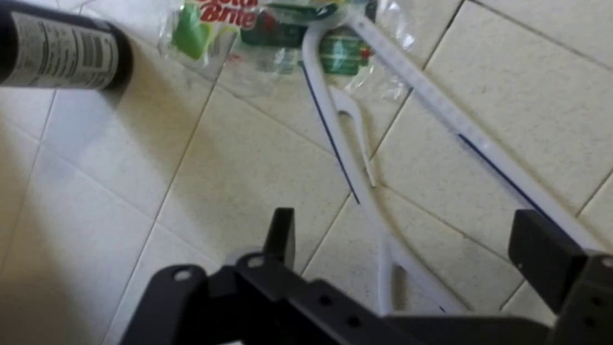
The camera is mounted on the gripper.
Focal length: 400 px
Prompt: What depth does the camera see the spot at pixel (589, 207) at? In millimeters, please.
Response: approx. 205 mm

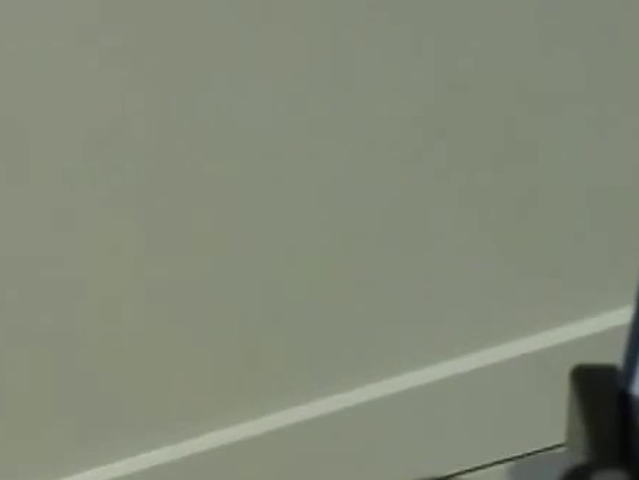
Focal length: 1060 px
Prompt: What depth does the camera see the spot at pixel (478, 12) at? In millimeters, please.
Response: approx. 285 mm

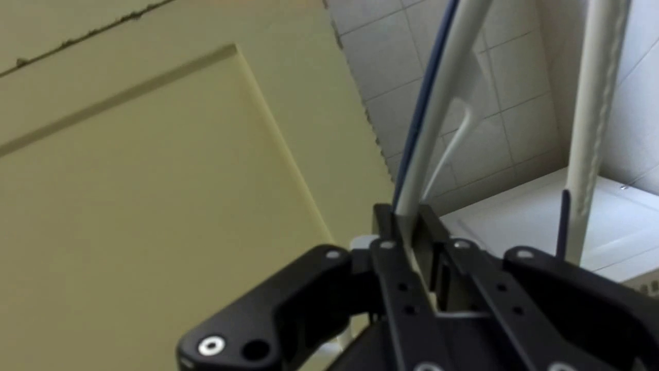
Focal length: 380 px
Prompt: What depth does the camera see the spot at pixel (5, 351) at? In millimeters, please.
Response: approx. 351 mm

